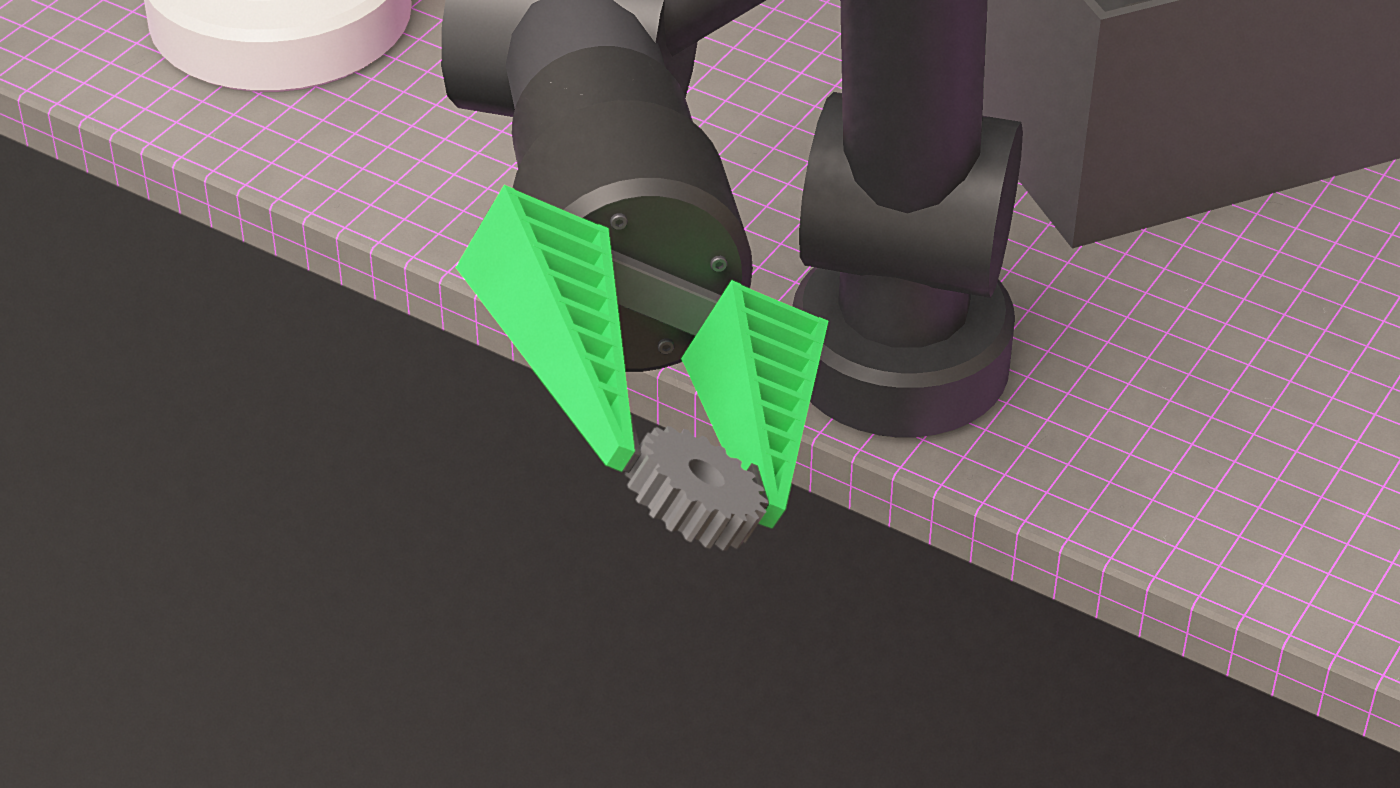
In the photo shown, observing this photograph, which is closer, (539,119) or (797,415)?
(797,415)

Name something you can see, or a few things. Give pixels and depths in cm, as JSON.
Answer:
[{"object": "gear", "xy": [697, 488], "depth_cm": 70.8}]

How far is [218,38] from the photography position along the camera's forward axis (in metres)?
1.23

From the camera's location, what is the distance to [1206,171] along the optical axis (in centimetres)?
117.6

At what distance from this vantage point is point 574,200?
79.0cm

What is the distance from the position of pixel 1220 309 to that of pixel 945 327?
0.14 m

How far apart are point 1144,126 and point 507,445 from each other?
4.044 ft

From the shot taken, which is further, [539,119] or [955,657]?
[955,657]

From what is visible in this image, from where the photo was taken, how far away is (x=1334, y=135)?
1.19 meters

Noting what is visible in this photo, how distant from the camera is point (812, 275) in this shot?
3.637 ft

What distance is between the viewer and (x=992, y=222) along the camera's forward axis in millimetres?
1018

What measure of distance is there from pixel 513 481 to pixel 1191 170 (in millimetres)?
1182

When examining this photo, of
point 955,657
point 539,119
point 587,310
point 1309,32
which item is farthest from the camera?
point 955,657

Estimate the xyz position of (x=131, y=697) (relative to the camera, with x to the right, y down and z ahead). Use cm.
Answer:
(-44.0, 23.5, 211.1)

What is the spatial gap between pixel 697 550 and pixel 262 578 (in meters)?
0.35

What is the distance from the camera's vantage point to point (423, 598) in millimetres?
2187

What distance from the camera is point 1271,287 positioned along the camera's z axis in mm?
1157

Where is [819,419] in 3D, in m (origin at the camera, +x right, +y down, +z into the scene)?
(0.048, 0.010, 1.098)
